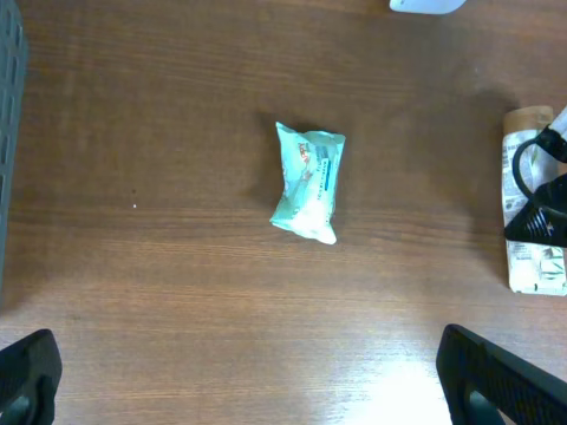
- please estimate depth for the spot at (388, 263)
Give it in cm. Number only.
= 46.2
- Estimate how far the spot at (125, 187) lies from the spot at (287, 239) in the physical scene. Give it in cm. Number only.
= 18.7
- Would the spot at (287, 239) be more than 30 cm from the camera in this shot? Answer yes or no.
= Yes.
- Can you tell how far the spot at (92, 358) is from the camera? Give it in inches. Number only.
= 15.2
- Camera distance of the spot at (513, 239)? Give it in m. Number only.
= 0.463
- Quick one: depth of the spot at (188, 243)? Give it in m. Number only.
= 0.413
